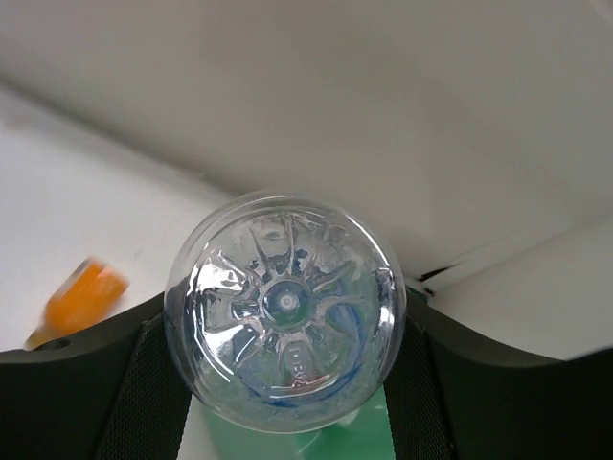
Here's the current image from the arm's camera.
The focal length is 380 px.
> Find the distance between the point at (564,72) and the camera.
[a] 5.6 centimeters
[b] 22.3 centimeters
[c] 44.5 centimeters
[d] 11.1 centimeters
[c] 44.5 centimeters
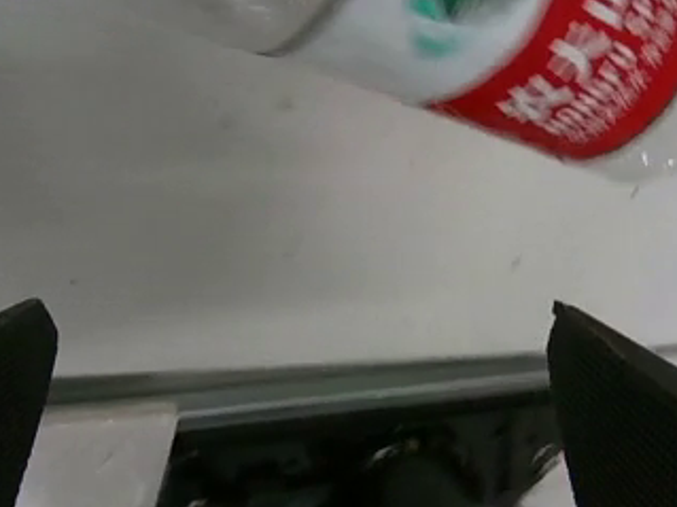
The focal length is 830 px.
> Find the distance between the point at (75,5) and the camera.
[a] 10.2 centimeters
[b] 19.2 centimeters
[b] 19.2 centimeters
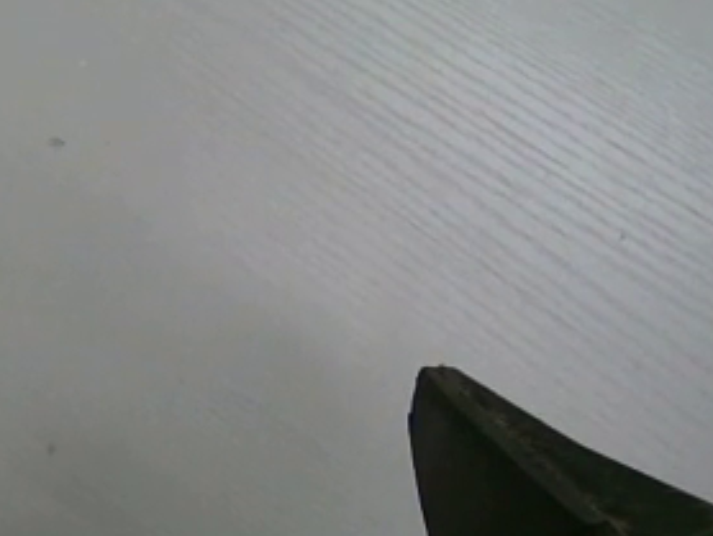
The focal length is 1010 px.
> Find the distance between the point at (285,385) and the camera.
[a] 68.5 centimeters
[b] 33.7 centimeters
[c] 16.5 centimeters
[d] 139.4 centimeters
[b] 33.7 centimeters
